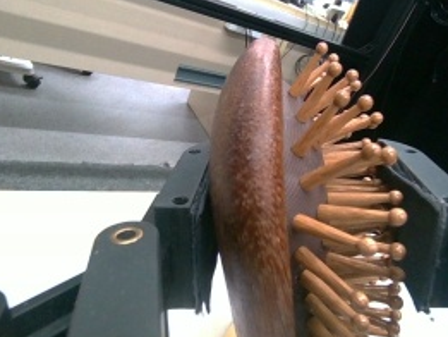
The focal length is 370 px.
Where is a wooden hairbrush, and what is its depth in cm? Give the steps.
Location: (308, 214)
Opposite edges: (211, 196), (400, 196)
Size in the image = 400 - 211 = 189 px
Actual size ≈ 4.6 cm
Distance = focal length × actual size / size in the image = 370 × 4.6 / 189 = 9.0 cm
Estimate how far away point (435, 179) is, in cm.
8.8
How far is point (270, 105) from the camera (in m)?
0.080
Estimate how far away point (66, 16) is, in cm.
111.1
